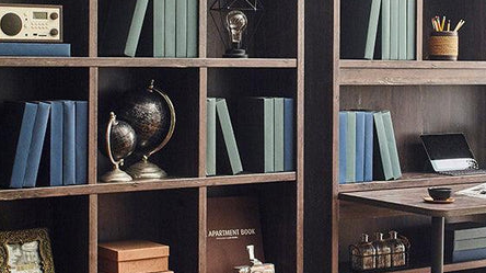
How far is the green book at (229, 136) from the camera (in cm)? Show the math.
Edge pixels: (219, 98), (238, 174)
Real span ≈ 28.8 cm
Span in the image = √((238 - 219)² + (174 - 98)²) = 78 px
Focal length ≈ 1080 px
Distance = focal length · real span / span in the image = 1080 · 28.8 / 78 = 398.8 cm
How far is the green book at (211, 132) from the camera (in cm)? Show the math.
Edge pixels: (211, 97), (211, 175)
Real span ≈ 28.5 cm
Span in the image = 175 - 97 = 78 px
Distance = focal length · real span / span in the image = 1080 · 28.5 / 78 = 394.6 cm
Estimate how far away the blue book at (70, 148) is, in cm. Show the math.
Edge pixels: (69, 101), (69, 184)
Real span ≈ 27.8 cm
Span in the image = 184 - 101 = 83 px
Distance = focal length · real span / span in the image = 1080 · 27.8 / 83 = 361.7 cm
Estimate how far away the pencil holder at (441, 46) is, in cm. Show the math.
Edge pixels: (427, 46), (458, 46)
Real span ≈ 13.2 cm
Span in the image = 458 - 427 = 31 px
Distance = focal length · real span / span in the image = 1080 · 13.2 / 31 = 459.9 cm
